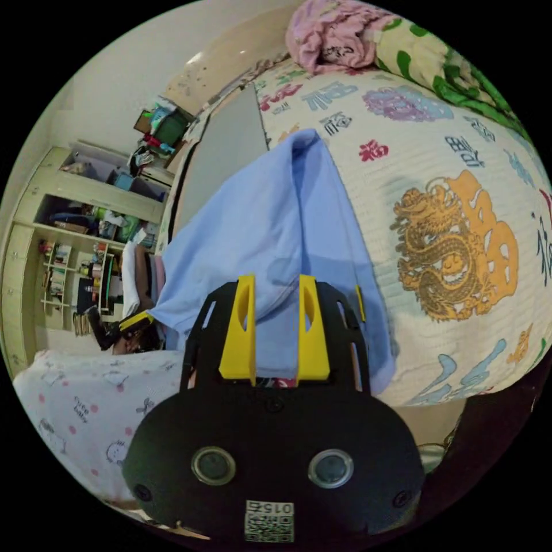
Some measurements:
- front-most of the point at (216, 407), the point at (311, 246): the point at (216, 407)
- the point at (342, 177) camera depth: 25.0 cm
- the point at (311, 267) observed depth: 25.4 cm
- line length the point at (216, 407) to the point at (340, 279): 22.3 cm
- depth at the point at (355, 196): 23.6 cm
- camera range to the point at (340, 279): 22.6 cm
